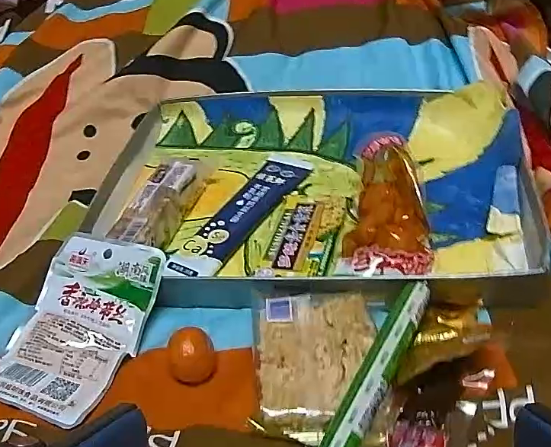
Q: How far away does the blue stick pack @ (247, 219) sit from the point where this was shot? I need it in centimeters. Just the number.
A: 46.4
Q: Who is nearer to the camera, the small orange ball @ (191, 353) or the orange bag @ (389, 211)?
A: small orange ball
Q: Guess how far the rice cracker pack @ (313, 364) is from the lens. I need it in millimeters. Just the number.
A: 317
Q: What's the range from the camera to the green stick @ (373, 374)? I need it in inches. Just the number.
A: 11.2
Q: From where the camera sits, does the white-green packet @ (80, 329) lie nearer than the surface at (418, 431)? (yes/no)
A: No.
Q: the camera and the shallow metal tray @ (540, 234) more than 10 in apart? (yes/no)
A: Yes.
